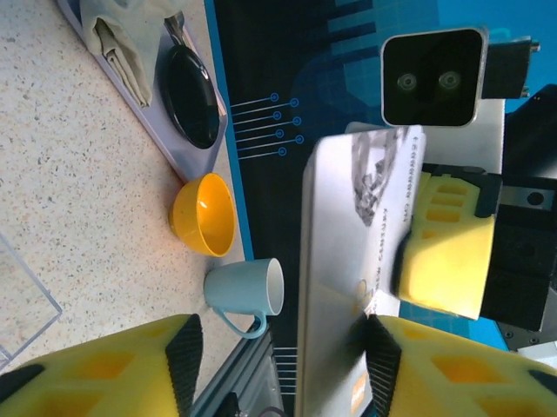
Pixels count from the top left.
Facing the lens head-on, would the grey tray located at (190, 161) be off to your right or left?
right

Suppose the pale blue cup located at (248, 287) is slid to the right in the camera's view while the gripper stays still. Relative to the gripper, is the pale blue cup located at (248, 287) moving away from it or toward it?
toward it

